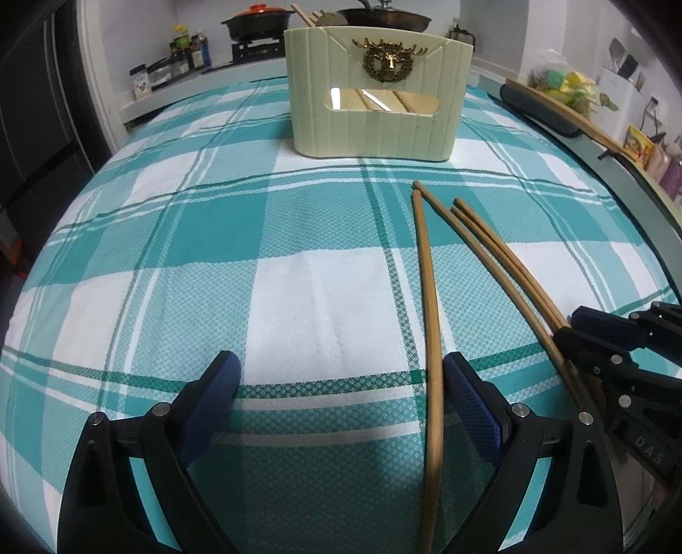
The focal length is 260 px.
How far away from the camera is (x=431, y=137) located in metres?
0.202

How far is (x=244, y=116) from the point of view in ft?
1.028

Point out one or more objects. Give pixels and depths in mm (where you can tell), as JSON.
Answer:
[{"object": "red-lidded pot", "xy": [255, 18]}, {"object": "cream utensil holder", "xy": [375, 93], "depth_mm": 177}, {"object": "long wooden board", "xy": [567, 114]}, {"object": "single chopstick", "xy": [431, 323], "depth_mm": 122}]

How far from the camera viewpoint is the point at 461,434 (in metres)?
0.091

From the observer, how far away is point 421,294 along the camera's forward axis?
0.442ft

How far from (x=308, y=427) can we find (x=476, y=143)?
0.334m

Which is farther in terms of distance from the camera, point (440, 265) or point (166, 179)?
point (166, 179)

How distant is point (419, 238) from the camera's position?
15.8 cm

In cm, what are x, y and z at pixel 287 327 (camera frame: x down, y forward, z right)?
(2.2, 12.4, -2.5)

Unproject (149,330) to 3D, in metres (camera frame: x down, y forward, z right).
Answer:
(0.028, 0.121, -0.108)

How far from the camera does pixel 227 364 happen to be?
9.9 centimetres

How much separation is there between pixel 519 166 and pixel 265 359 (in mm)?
323

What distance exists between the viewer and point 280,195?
18.7cm

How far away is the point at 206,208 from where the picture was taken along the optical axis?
0.183 m

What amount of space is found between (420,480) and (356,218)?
0.152 m

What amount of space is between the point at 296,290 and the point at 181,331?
0.068 meters

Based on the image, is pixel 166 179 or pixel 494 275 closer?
pixel 494 275

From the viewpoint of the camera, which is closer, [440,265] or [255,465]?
[255,465]
